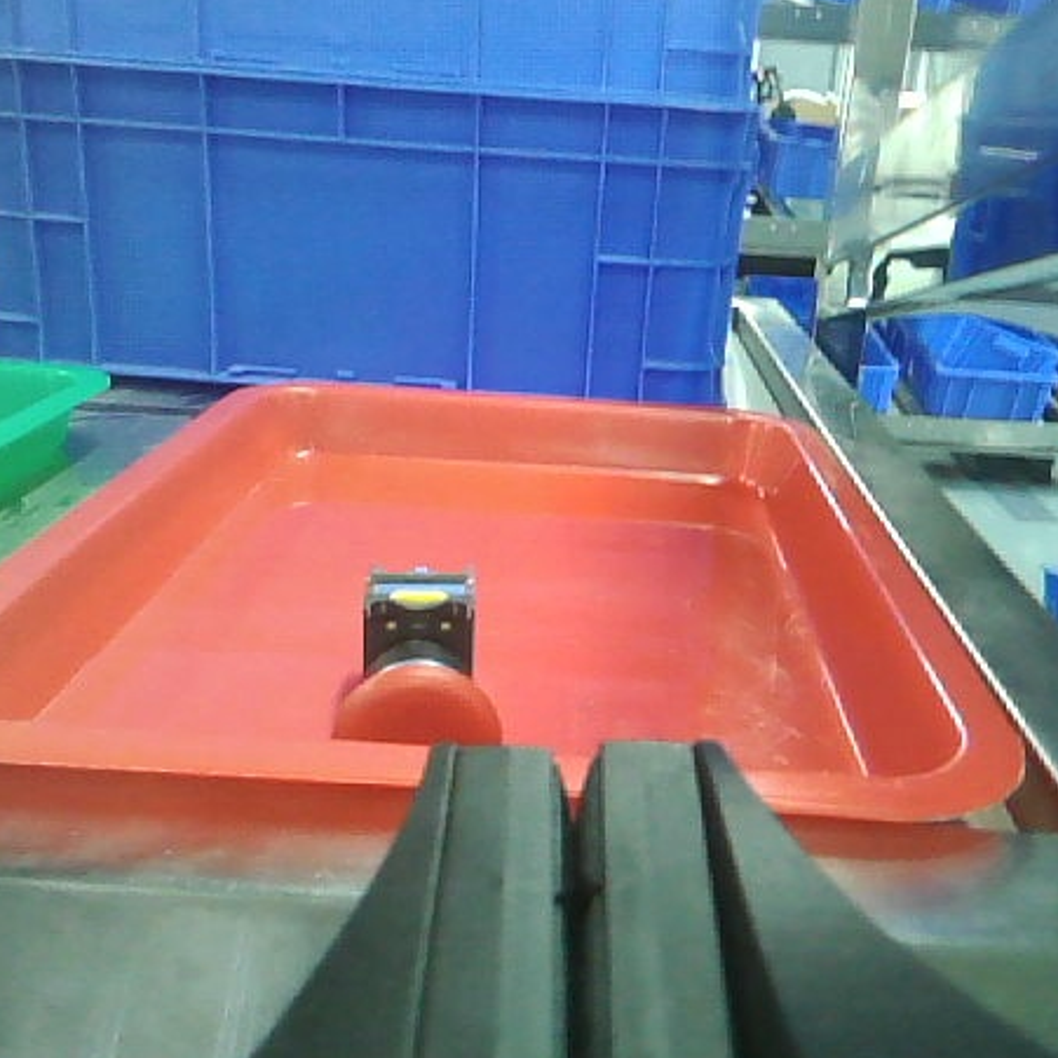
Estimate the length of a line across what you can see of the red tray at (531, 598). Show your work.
Actual span ≈ 26.4 cm
Edge pixels: (0, 563), (951, 626)
Span in the image = sqrt((951 - 0)^2 + (626 - 563)^2) = 953 px
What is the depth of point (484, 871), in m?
0.09
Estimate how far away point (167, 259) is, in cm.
61.3
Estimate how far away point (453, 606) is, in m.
0.29
